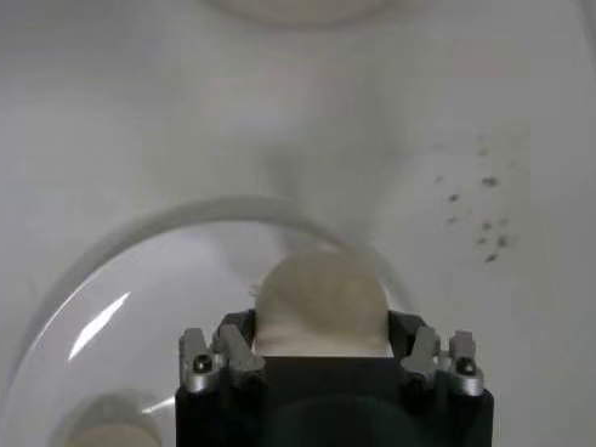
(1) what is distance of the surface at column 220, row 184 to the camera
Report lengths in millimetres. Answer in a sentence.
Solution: From the viewpoint of this photo, the surface at column 220, row 184 is 344 millimetres away.
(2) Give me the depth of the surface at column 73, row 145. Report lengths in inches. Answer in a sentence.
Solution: Along the camera's viewing axis, the surface at column 73, row 145 is 13.1 inches out.
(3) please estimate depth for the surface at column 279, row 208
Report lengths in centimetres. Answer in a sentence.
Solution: The surface at column 279, row 208 is at a depth of 34.8 centimetres.
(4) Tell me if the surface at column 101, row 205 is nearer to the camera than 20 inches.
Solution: yes
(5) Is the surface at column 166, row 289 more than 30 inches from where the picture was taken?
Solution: no
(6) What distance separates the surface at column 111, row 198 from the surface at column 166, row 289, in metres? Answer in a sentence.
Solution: The distance separating the surface at column 111, row 198 and the surface at column 166, row 289 is roughly 0.090 metres.
